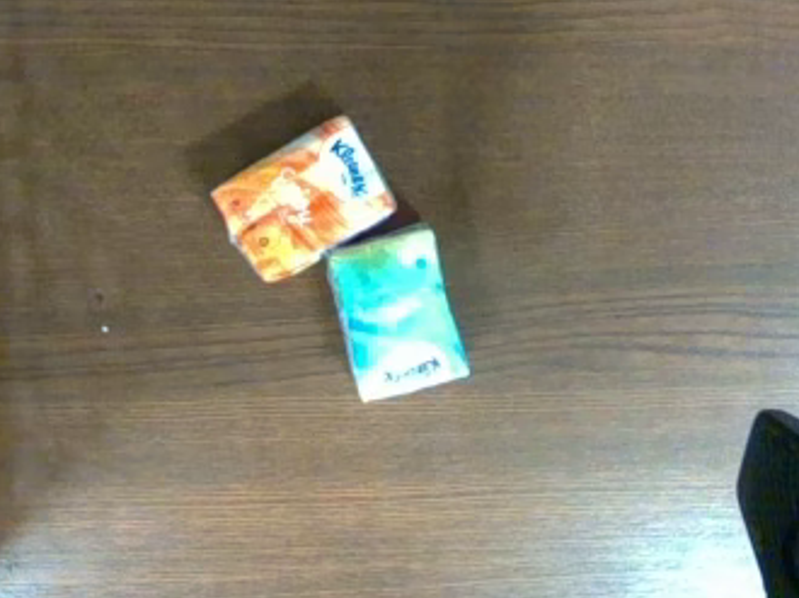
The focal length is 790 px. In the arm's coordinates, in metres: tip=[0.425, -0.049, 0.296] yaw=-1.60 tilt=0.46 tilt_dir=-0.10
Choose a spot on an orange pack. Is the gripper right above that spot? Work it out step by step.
Orange pack: at (306, 197)
Where the gripper would land: (339, 255)
Error right in the image ≈ -0.016 m
Error up in the image ≈ 0.028 m
Image right, in the arm's axes = (cos(yaw), sin(yaw)) = (cos(-1.60), sin(-1.60)) = (-0.029, -1.000)
Image up, in the arm's axes = (-sin(yaw), cos(yaw)) = (1.000, -0.029)
Move = error right × image right + error up × image up = -0.016 × (-0.029, -1.000) + 0.028 × (1.000, -0.029) = (0.028, 0.015) m
Target = tip + move = (0.425, -0.049) + (0.028, 0.015) = (0.453, -0.034) m
Length of the move = √(0.028² + 0.015²) = 0.032 m
Lined up (within 0.02 m)? 0.032 ≥ 0.02, so no
